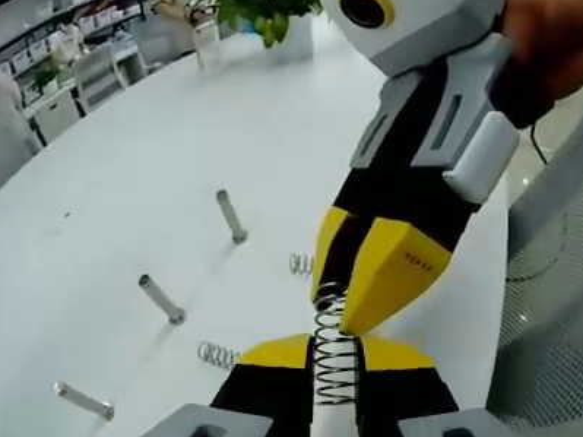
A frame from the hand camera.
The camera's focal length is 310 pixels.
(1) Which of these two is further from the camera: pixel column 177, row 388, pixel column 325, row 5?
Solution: Looks like pixel column 177, row 388.
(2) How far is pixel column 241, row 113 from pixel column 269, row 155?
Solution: Somewhere around 18.0 centimetres.
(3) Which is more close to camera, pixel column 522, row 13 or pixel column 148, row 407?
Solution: Pixel column 522, row 13 sits closer.
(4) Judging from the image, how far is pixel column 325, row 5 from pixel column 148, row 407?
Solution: About 29.8 centimetres.
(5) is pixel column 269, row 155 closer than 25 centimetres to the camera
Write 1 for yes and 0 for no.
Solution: 0
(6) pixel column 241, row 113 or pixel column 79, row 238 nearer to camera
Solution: Pixel column 79, row 238, by the look of it.
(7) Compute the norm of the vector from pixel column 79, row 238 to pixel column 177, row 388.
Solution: Just about 28.9 centimetres.
